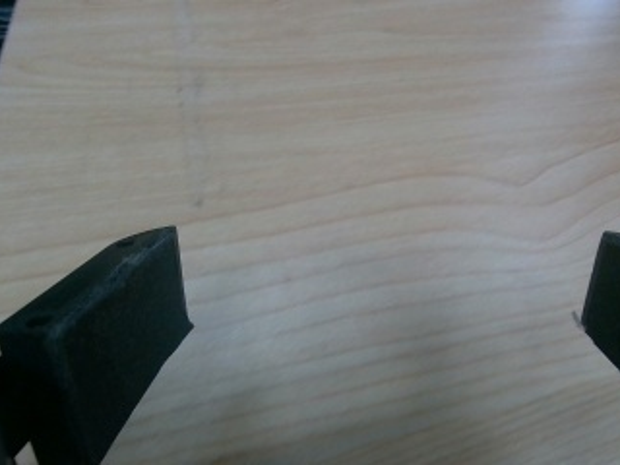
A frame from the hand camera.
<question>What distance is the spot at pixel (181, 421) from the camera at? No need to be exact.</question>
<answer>Somewhere near 5 inches.</answer>
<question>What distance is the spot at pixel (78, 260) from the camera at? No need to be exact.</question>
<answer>Somewhere near 6 inches.</answer>
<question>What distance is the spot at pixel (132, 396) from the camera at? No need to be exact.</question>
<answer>Somewhere near 3 inches.</answer>
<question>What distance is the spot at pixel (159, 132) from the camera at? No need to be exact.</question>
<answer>Somewhere near 7 inches.</answer>
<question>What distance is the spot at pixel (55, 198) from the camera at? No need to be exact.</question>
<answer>Somewhere near 6 inches.</answer>
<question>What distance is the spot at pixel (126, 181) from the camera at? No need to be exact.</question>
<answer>Somewhere near 6 inches.</answer>
